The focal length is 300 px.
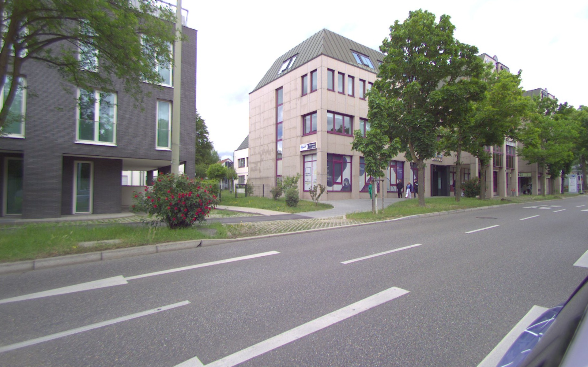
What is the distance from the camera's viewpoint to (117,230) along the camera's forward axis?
25.2 ft

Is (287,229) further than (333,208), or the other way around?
(333,208)

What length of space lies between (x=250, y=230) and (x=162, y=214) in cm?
250

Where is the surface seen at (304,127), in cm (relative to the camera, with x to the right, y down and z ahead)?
(140, -476, 2873)

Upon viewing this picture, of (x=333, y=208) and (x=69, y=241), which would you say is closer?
(x=69, y=241)

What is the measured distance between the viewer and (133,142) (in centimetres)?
1582

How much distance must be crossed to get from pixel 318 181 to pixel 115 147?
13.9m

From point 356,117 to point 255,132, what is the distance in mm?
11258

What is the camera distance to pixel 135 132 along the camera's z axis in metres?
15.9

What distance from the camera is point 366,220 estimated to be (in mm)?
11775

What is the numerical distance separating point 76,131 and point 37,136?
1470mm

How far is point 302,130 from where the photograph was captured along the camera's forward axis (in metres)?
25.7

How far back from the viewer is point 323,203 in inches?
788

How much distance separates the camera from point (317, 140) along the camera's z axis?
78.4 ft

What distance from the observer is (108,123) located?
50.5ft

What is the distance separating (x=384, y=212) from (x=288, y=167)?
46.7ft

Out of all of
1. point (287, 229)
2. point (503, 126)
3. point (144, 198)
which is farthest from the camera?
point (503, 126)

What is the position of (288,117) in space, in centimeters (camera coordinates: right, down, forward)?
(-11, -534, 2717)

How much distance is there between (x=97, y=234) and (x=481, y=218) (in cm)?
1410

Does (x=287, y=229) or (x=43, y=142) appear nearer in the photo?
(x=287, y=229)

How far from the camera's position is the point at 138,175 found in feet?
128

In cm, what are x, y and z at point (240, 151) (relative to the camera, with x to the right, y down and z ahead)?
(-975, -540, 5990)

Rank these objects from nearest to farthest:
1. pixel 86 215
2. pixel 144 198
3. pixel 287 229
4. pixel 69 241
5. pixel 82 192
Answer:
pixel 69 241, pixel 144 198, pixel 287 229, pixel 86 215, pixel 82 192
